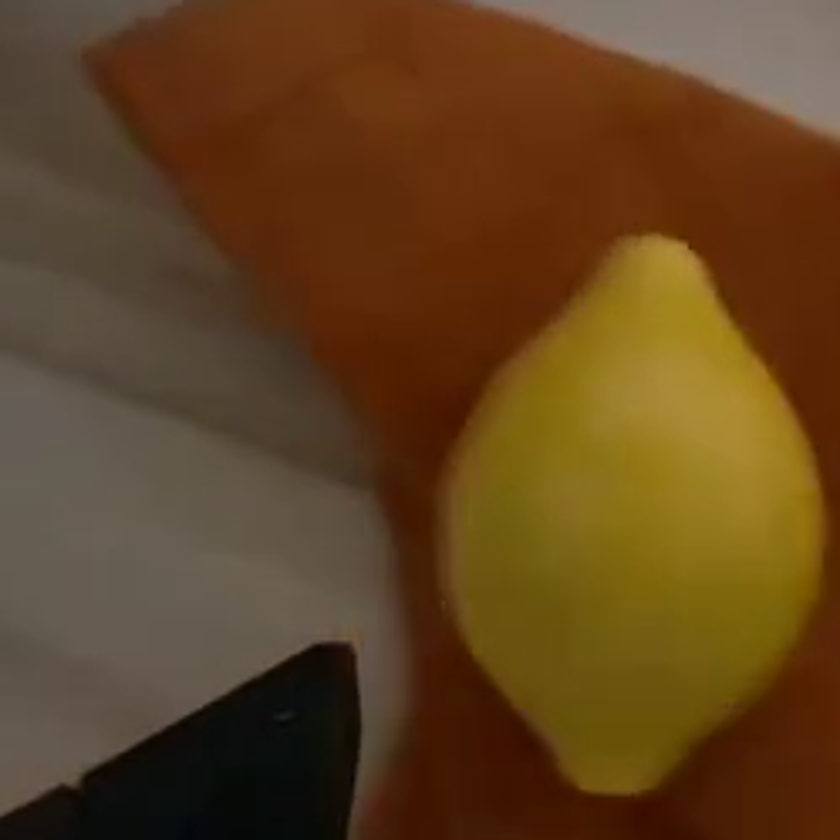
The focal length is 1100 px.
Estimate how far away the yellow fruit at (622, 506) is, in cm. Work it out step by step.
Real span ≈ 4.5 cm
Endpoints: (501, 374), (774, 673)
Span in the image = √((774 - 501)² + (673 - 374)²) = 405 px
Depth = focal length · real span / span in the image = 1100 · 4.5 / 405 = 12.2 cm
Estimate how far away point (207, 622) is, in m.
0.141
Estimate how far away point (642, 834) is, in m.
0.135
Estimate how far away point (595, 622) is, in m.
0.116
